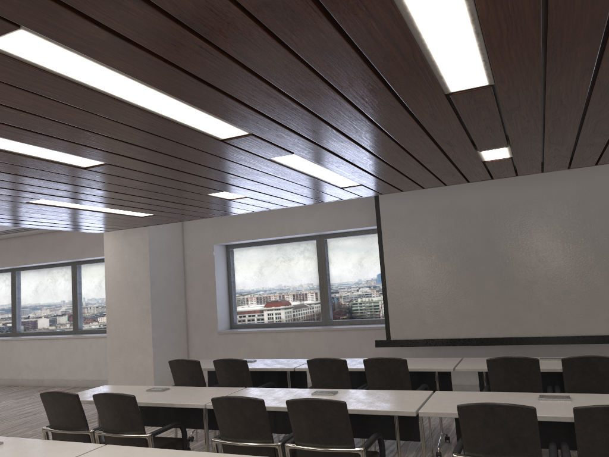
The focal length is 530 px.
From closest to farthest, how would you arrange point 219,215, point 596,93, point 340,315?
1. point 596,93
2. point 219,215
3. point 340,315

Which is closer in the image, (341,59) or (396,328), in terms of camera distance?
(341,59)

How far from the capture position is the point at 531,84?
2.53 meters

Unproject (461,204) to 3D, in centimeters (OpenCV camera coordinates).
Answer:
(194, -30, 650)

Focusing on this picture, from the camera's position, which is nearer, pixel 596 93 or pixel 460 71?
pixel 460 71

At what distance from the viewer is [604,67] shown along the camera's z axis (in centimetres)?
238

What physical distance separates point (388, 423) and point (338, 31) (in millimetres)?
2882

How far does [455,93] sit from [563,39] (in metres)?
0.61

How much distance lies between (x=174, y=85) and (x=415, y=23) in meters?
1.03

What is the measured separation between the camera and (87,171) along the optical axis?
143 inches

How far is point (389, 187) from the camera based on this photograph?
5.11 meters

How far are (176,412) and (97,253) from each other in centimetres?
595

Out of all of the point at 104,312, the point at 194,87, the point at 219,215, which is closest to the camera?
the point at 194,87

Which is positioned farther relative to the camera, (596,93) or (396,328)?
(396,328)

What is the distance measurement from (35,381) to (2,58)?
32.2 feet

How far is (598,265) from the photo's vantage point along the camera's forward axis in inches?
230

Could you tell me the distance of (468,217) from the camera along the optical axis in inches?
254

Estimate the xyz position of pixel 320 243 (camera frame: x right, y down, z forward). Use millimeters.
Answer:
(258, 236, 8321)

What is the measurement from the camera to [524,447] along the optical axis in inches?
103

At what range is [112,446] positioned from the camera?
287 cm

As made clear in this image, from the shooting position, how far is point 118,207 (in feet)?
17.0

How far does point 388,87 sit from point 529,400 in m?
2.12

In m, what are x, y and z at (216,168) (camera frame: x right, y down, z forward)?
(-0.63, -0.44, 3.82)
